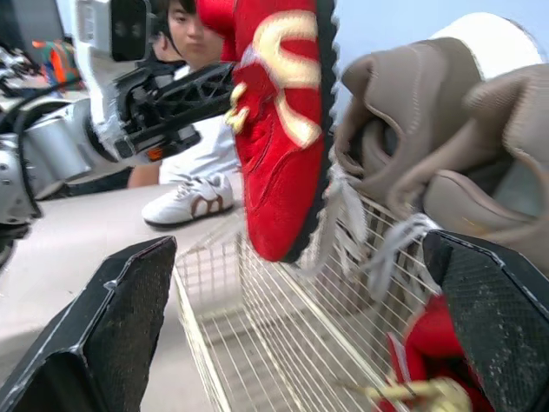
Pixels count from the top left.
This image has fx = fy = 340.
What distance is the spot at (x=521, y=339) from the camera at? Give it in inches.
2.5in
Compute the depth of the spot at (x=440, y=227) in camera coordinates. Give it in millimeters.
194mm
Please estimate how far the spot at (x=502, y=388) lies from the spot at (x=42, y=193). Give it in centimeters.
30.7cm
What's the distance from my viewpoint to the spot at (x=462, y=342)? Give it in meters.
0.082m
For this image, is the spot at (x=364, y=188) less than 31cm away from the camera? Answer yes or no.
Yes
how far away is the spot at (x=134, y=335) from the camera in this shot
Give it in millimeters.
71mm
